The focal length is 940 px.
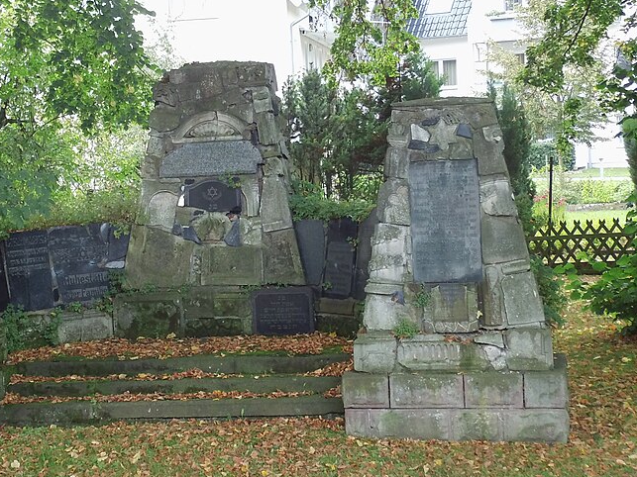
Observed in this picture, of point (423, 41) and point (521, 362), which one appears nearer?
point (521, 362)

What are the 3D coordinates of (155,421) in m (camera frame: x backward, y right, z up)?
(-7.32, -1.28, -1.43)

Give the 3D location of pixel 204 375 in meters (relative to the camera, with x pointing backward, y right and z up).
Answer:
(-7.87, -0.96, -1.15)

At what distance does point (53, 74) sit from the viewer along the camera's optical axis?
40.8 feet

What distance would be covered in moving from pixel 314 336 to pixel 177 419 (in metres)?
1.95

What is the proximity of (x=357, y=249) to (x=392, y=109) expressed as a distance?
8.20ft

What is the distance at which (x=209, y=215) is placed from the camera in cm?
928

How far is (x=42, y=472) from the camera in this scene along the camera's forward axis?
20.2 ft

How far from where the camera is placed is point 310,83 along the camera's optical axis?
16.2 meters

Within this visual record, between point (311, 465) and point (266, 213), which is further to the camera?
point (266, 213)

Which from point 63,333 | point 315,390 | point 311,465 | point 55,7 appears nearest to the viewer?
point 311,465

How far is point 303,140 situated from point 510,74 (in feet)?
40.6

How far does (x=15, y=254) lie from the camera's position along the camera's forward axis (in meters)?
8.82

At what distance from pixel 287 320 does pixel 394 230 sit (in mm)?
2546

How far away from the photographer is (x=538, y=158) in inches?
945

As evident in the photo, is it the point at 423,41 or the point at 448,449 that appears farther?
the point at 423,41

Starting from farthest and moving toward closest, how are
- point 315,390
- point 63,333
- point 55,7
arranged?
point 55,7 > point 63,333 > point 315,390

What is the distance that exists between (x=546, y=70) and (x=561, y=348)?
12.6ft

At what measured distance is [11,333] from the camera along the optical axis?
8635 mm

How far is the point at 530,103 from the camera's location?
27711 millimetres

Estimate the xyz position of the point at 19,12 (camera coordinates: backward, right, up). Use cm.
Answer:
(-1146, -376, 286)

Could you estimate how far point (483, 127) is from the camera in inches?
273

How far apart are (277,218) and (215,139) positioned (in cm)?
100
